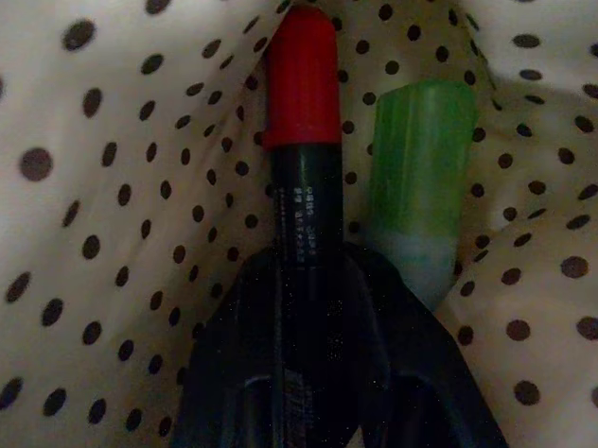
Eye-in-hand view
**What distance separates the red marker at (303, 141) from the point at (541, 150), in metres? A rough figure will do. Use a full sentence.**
Measured in 3D, the distance from the red marker at (303, 141) to the point at (541, 150) is 0.06 meters.

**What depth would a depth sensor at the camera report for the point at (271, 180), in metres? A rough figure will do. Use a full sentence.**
From the viewpoint of this photo, the point at (271, 180) is 0.10 meters away.

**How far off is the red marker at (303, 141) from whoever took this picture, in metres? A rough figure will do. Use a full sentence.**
Relative to the camera, the red marker at (303, 141) sits at a depth of 0.09 meters.

